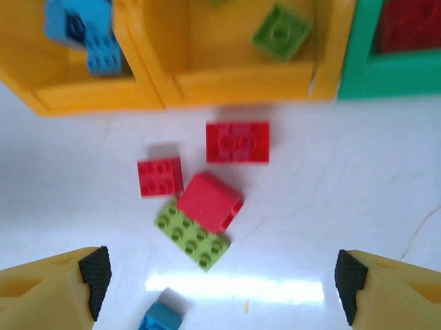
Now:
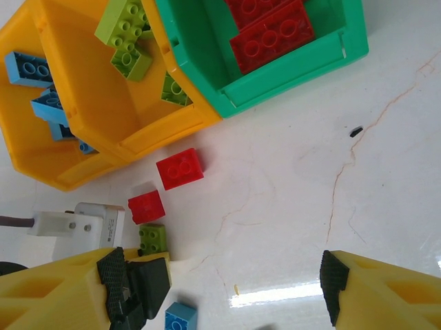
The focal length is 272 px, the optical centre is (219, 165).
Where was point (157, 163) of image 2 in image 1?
[208, 123]
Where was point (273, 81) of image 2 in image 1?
[437, 76]
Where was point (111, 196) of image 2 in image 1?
[105, 144]
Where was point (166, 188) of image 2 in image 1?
[208, 161]
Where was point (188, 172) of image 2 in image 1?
[248, 151]
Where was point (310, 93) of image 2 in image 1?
[438, 107]
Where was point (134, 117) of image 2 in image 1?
[187, 50]
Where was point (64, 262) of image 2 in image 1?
on the gripper
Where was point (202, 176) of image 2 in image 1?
[266, 161]
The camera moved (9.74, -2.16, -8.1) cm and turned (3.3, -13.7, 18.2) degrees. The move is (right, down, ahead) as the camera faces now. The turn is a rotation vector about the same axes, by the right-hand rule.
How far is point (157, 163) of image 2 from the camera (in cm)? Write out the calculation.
In image 1: (208, 123)
Lens distortion: small
Corrected for the turn = (208, 123) rotated by (-3.3, 13.7, -18.2) degrees = (262, 133)
Parallax in x = 262 - 157 = 105 px
Pixels from centre = 262 - 219 = 43 px
Depth = (focal length · move right - pixels from centre · move ahead) / parallax = (272 · 9.74 - 43 · (-8.1)) / 105 = (2649.28 - (-348.3)) / 105 = 2997.58 / 105 = 28.5 cm
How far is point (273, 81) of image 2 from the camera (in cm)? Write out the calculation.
In image 1: (437, 76)
Lens distortion: small
Corrected for the turn = (437, 76) rotated by (-3.3, 13.7, -18.2) degrees = (511, -15)
Parallax in x = 511 - 273 = 238 px
Pixels from centre = 511 - 219 = 292 px
Depth = (focal length · move right - pixels from centre · move ahead) / parallax = (272 · 9.74 - 292 · (-8.1)) / 238 = (2649.28 - (-2365.2)) / 238 = 5014.48 / 238 = 21.1 cm
